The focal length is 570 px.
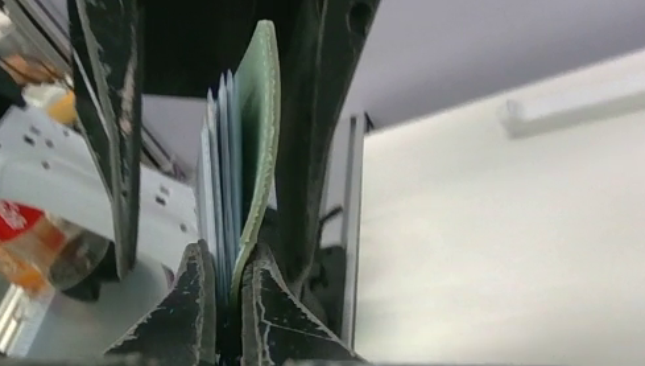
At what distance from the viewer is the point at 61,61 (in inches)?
26.81

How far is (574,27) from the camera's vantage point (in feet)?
2.094

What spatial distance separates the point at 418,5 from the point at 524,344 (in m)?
0.363

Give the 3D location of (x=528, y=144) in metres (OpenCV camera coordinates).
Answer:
(0.196, -0.037, 0.587)

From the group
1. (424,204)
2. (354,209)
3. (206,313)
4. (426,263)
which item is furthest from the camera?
(354,209)

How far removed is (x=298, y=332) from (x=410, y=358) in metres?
0.419

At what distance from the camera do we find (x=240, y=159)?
0.134m

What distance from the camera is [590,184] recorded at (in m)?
0.525

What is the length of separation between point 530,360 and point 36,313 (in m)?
0.640

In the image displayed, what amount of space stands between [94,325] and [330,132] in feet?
2.028

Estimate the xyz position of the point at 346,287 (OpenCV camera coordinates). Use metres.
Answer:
(0.021, 0.100, 0.554)

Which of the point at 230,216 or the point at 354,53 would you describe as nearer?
the point at 230,216

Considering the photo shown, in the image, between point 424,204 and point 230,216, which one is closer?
point 230,216

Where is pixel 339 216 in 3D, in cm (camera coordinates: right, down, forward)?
(1.6, 3.6, 63.0)

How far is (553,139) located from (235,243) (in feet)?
1.679

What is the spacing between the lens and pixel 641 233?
1.559 feet

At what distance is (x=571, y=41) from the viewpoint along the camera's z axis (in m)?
0.649

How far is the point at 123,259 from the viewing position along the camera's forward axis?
16.1 centimetres

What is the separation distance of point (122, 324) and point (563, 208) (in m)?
0.491

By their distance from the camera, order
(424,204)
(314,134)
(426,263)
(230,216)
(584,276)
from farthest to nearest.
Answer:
1. (424,204)
2. (426,263)
3. (584,276)
4. (314,134)
5. (230,216)

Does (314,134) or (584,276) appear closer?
(314,134)

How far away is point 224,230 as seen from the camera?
0.421 feet

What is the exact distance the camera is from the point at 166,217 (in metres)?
0.411
